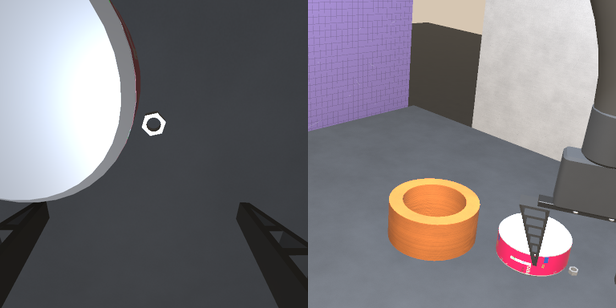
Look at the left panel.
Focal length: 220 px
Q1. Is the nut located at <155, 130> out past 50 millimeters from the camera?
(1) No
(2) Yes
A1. 2

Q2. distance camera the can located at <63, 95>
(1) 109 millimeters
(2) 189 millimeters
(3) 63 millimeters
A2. 3

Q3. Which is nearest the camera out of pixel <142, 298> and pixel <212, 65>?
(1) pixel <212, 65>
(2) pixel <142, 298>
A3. 1

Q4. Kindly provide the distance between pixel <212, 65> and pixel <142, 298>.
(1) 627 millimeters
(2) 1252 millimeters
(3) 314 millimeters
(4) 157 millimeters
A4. 4

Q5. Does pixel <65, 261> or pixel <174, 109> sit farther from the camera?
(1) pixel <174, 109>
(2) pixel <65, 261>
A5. 2

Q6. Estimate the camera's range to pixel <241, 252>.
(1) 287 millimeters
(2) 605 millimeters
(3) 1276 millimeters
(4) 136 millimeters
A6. 4

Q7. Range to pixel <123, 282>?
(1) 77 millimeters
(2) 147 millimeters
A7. 2

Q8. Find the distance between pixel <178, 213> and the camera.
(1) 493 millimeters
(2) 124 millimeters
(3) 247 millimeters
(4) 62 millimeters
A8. 2

